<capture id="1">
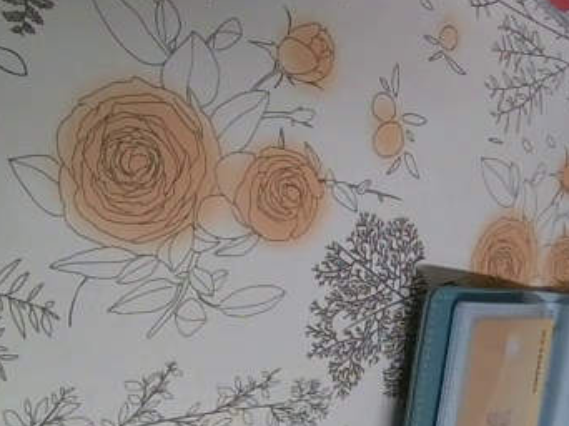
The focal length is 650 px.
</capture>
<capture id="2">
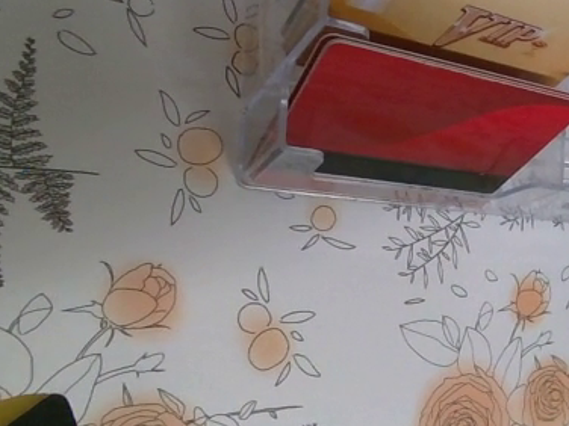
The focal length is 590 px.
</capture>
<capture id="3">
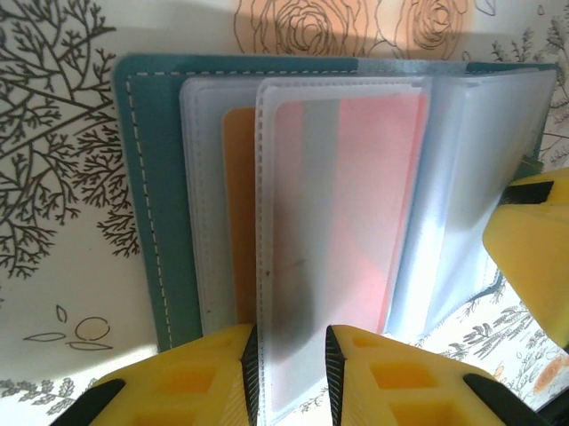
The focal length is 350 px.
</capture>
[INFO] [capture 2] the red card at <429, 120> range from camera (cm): 15.6
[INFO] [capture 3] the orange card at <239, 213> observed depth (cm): 7.8
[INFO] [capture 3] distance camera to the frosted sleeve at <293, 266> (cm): 9.0
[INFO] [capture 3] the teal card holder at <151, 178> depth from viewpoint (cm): 7.3
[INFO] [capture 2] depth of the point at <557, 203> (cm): 22.2
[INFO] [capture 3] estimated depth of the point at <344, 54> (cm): 9.0
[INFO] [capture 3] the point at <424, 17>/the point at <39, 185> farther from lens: point at <424, 17>
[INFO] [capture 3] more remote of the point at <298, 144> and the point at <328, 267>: point at <328, 267>
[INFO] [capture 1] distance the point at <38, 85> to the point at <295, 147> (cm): 6.8
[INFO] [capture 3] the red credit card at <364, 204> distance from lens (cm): 9.6
